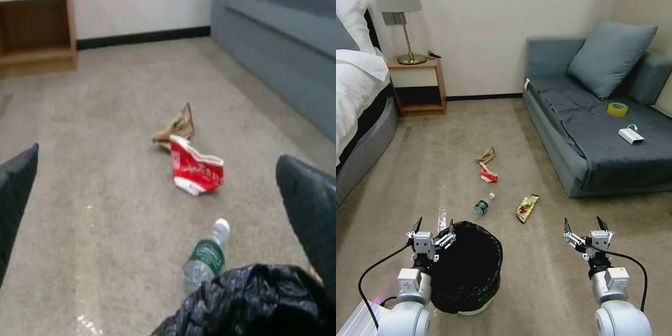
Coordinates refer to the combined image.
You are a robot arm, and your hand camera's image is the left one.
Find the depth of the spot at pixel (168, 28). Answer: 192.0 cm.
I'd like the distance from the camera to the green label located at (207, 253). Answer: It's 56.2 cm away.
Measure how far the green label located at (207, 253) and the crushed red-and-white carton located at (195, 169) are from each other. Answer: About 26.5 cm, straight-line.
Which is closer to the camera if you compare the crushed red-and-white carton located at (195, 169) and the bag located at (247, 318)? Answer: the bag
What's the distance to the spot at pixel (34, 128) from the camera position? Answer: About 108.1 cm from the camera.
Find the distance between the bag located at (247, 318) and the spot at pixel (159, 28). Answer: ~185.4 cm
